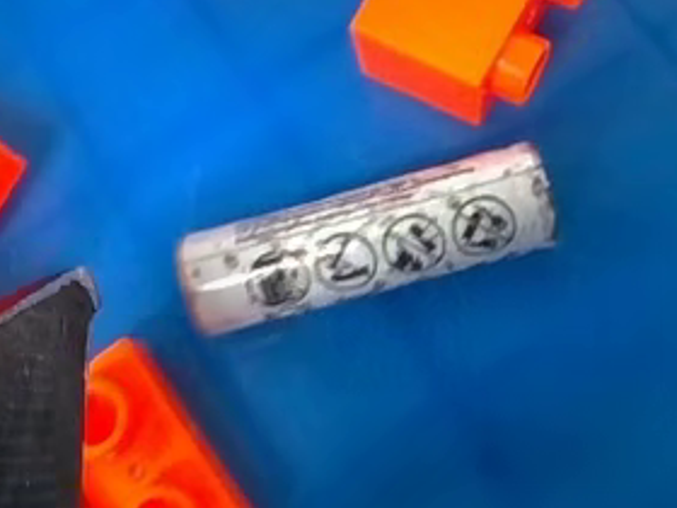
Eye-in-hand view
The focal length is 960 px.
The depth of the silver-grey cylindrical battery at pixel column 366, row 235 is 4.9 inches.
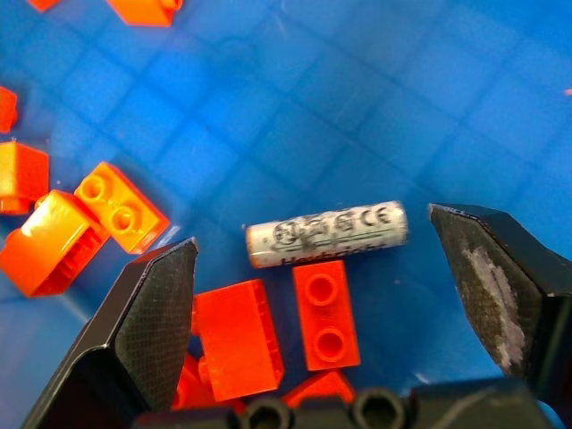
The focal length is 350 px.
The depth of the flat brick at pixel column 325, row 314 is 4.3 inches.
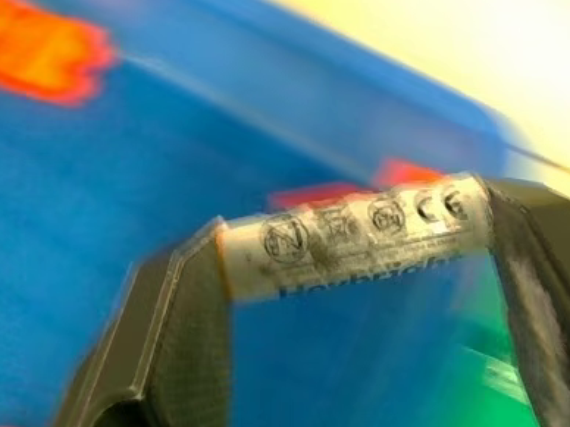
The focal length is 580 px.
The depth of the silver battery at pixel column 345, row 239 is 3.9 inches.
